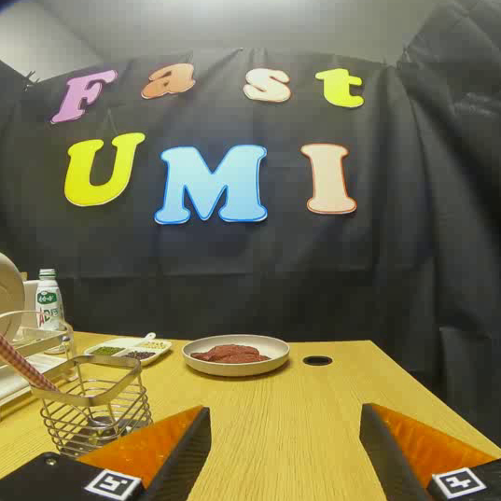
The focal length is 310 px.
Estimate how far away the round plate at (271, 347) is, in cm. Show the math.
Actual span ≈ 19.0 cm
Edge pixels: (184, 355), (287, 355)
Span in the image = 287 − 184 = 103 px
Depth = focal length × actual span ÷ span in the image = 310 × 19.0 ÷ 103 = 57.2 cm
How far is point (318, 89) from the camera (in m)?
0.925
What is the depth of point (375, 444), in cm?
11.9
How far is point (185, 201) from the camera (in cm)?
87.9
